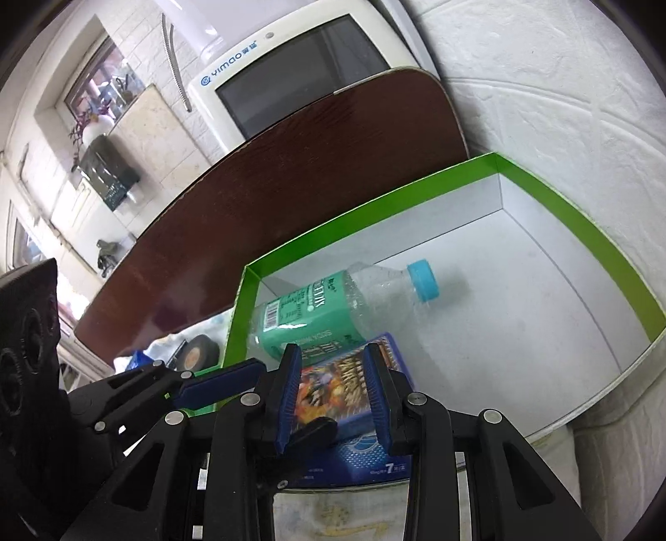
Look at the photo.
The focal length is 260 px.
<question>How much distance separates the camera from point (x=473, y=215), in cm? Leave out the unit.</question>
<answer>21.7</answer>
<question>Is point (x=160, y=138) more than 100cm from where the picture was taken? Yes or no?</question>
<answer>no</answer>
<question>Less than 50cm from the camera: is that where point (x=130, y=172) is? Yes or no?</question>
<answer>no</answer>
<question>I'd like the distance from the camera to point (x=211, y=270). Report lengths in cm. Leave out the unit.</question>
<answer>27.2</answer>
